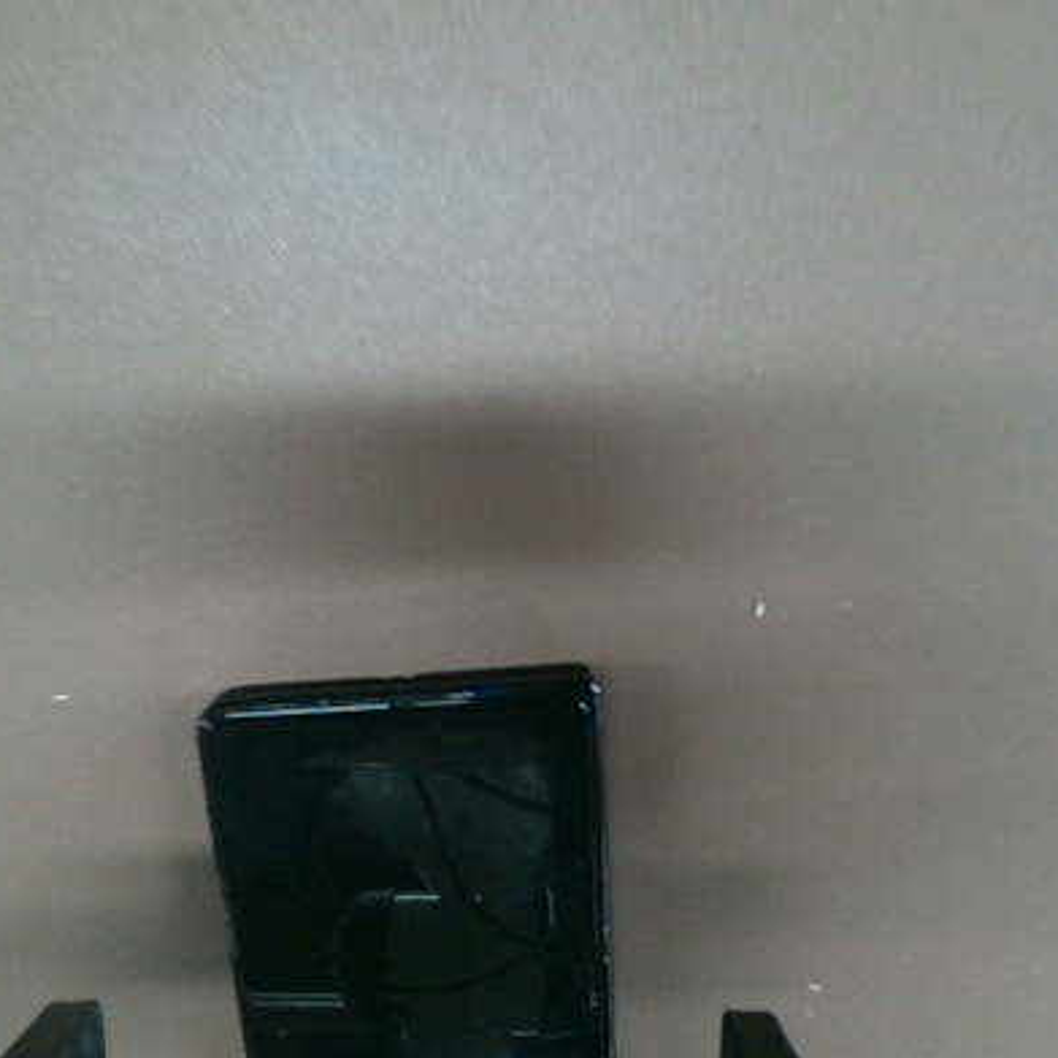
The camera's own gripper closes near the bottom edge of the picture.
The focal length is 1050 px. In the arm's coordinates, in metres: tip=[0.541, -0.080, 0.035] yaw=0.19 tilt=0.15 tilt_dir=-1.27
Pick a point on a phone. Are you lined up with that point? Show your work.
Phone: pixel (409, 823)
Going straight down, the gripper lands at: (427, 945)
Error right in the picture: about -0.003 m
Error up in the picture: about 0.024 m
Picture right, in the arm's axes = (cos(yaw), sin(yaw)) = (cos(0.19), sin(0.19)) = (0.982, 0.189)
Picture up, in the arm's axes = (-sin(yaw), cos(yaw)) = (-0.189, 0.982)
Move = error right * picture right + error up * picture up = -0.003 * (0.982, 0.189) + 0.024 * (-0.189, 0.982) = (-0.007, 0.023) m
Target = tip + move = (0.541, -0.080) + (-0.007, 0.023) = (0.534, -0.057) m
Length of the move = sqrt((-0.007)^2 + 0.023^2) = 0.024 m
Lined up (within 0.02 m)? 0.024 >= 0.02, so no
